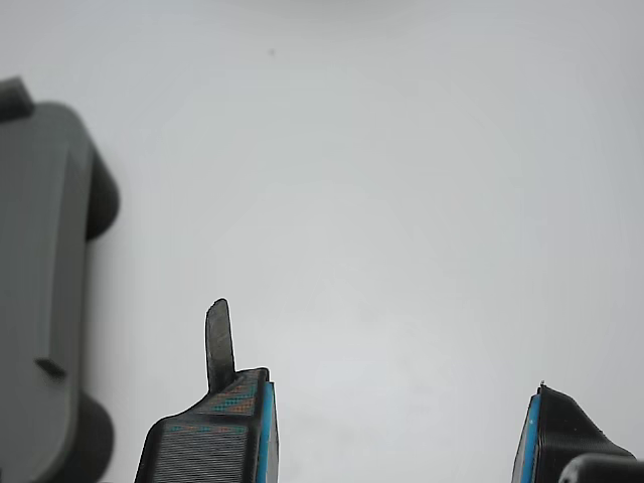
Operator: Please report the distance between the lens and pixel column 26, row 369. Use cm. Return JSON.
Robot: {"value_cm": 23.1}
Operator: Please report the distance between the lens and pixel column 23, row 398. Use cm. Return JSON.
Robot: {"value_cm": 22.7}
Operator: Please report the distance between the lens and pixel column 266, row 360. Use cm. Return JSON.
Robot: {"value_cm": 28.9}
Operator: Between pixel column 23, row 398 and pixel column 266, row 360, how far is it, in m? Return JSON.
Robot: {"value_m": 0.107}
